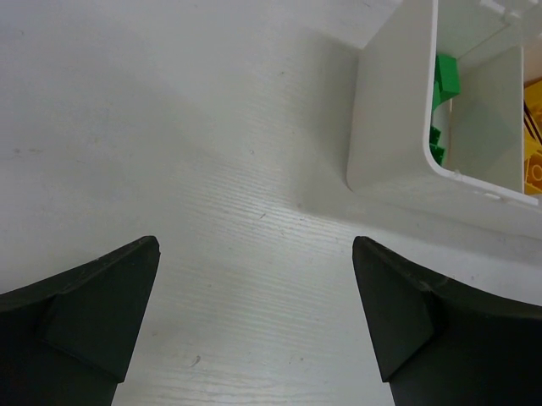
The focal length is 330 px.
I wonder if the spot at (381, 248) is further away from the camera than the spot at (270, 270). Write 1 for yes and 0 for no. 0
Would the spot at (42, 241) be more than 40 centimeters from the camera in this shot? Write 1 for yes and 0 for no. 0
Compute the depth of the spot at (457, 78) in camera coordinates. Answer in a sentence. It's 26.5 centimeters away.
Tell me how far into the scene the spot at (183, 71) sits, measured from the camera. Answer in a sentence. That's 22.1 centimeters.
